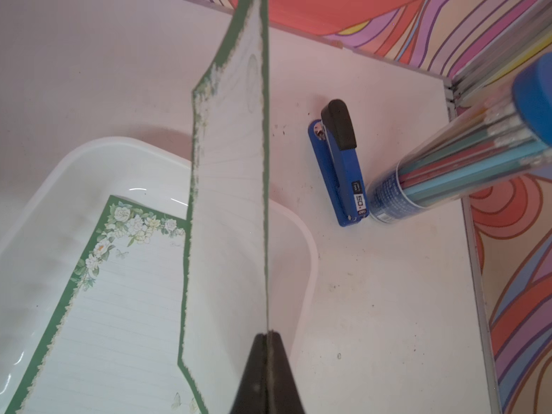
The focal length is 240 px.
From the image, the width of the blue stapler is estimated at 5.3 centimeters.
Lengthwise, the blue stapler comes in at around 15.3 centimeters.
